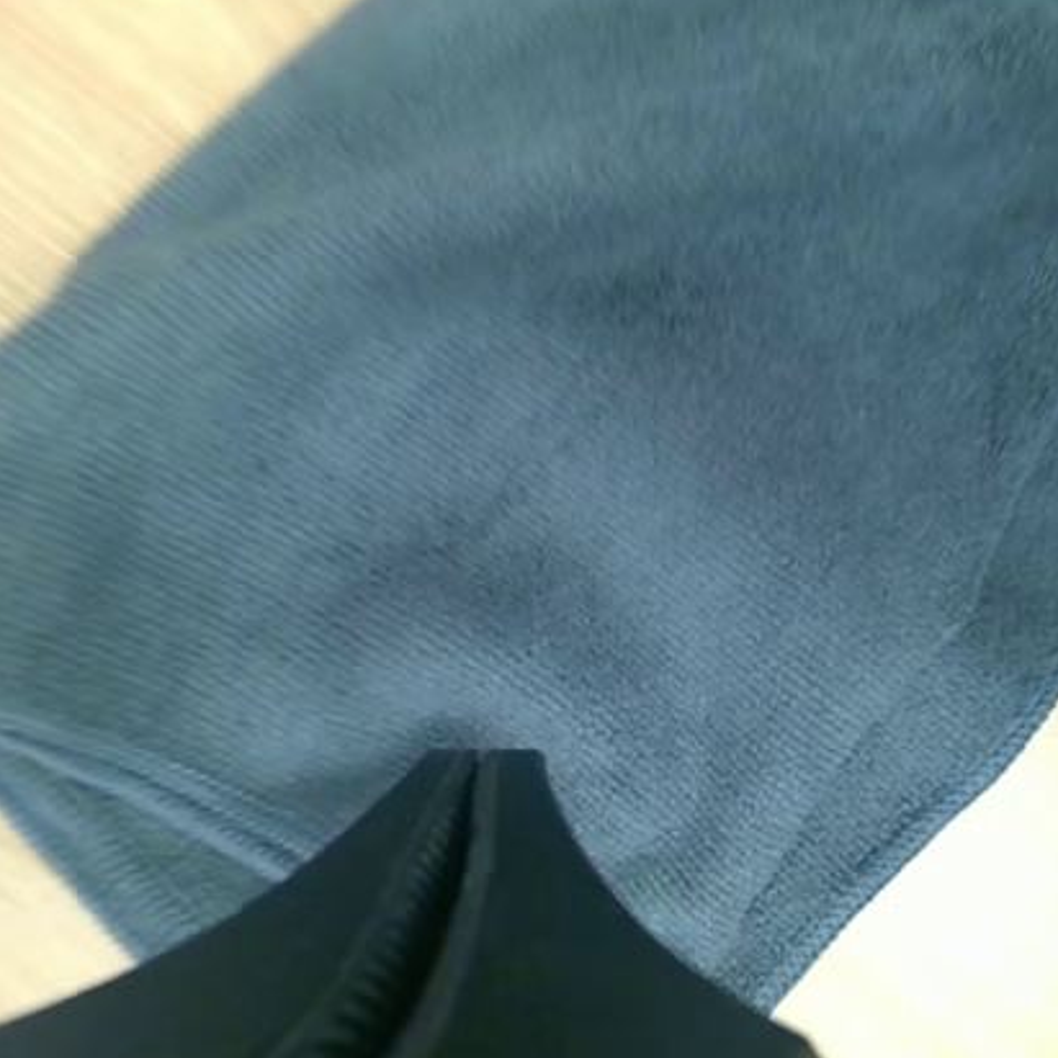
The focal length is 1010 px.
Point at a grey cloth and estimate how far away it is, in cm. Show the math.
Position in the image: (678, 369)
Opposite edges: (328, 34), (1030, 727)
Apparent size = √((1030 - 328)² + (727 - 34)²) = 986 px
Real size ≈ 21.0 cm
Depth = focal length × real size / apparent size = 1010 × 21.0 / 986 = 21.5 cm
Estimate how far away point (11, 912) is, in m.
0.195
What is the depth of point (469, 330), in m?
0.195
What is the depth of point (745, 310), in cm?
20.1
